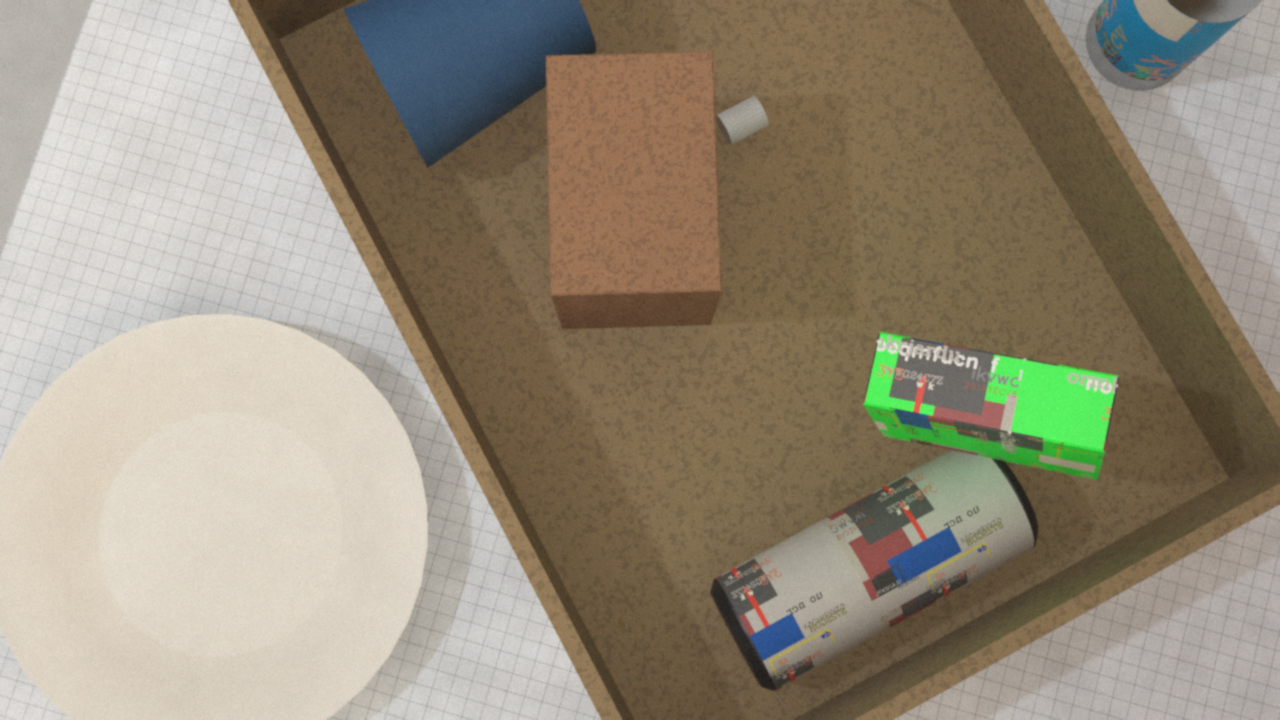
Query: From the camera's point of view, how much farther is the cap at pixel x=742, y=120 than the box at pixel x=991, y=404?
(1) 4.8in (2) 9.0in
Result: 1
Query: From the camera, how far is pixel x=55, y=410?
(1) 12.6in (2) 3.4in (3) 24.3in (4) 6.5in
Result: 3
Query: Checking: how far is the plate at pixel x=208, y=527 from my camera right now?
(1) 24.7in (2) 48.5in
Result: 1
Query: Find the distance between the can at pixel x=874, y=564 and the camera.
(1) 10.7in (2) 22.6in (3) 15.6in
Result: 2
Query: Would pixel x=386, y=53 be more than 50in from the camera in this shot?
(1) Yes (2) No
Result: 2
